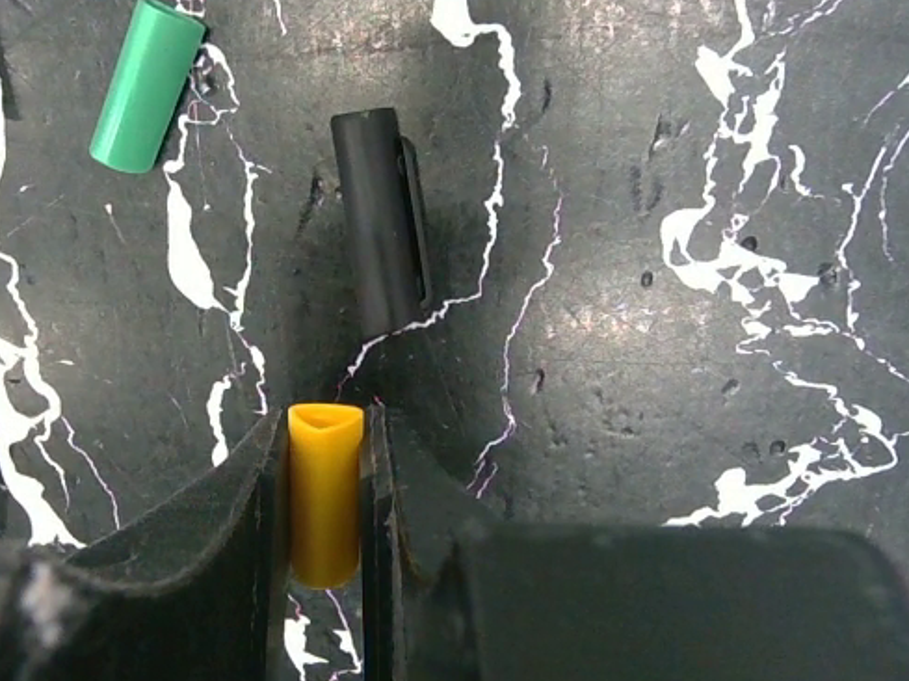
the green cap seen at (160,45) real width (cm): 1.1
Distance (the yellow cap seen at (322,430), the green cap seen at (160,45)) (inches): 2.9
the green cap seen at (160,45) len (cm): 3.1
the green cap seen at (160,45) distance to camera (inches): 5.0
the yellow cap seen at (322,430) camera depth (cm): 12.2
